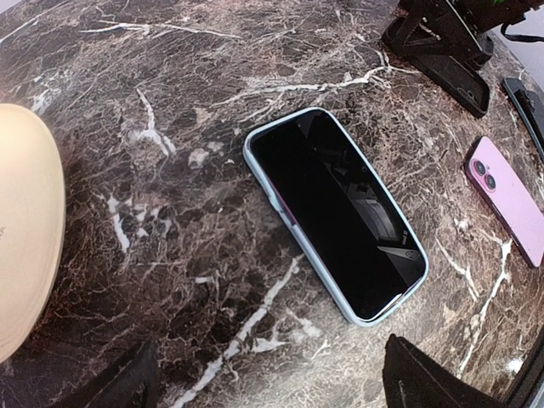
If the wrist camera were aimed at the phone @ 355,237, which way should it pan to aim at the tan disc @ 32,207, right or left?
left

Going left to right through the image, is the tan disc @ 32,207 the first of the tan disc @ 32,207 and the phone @ 355,237 you would count?
yes

